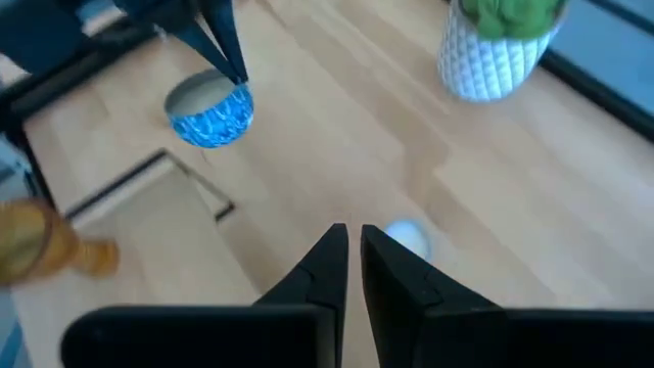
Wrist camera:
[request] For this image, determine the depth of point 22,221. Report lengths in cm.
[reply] 24.9
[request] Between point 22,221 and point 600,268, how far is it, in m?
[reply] 0.577
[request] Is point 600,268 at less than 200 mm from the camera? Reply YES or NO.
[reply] NO.
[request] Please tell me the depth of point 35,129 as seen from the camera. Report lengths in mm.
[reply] 583
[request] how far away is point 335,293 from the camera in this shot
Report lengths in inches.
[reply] 2.5
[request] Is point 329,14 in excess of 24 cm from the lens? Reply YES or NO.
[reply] YES.
